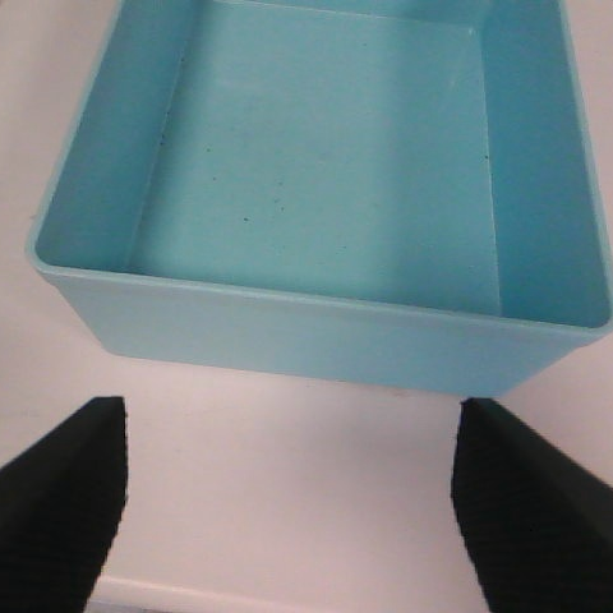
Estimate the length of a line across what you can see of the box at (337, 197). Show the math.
Actual span ≈ 23.3 cm
Opposite edges: (46, 197), (598, 197)
Span in the image = 598 - 46 = 552 px
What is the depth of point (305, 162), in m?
0.399
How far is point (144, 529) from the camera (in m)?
0.293
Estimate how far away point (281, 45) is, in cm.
45.3
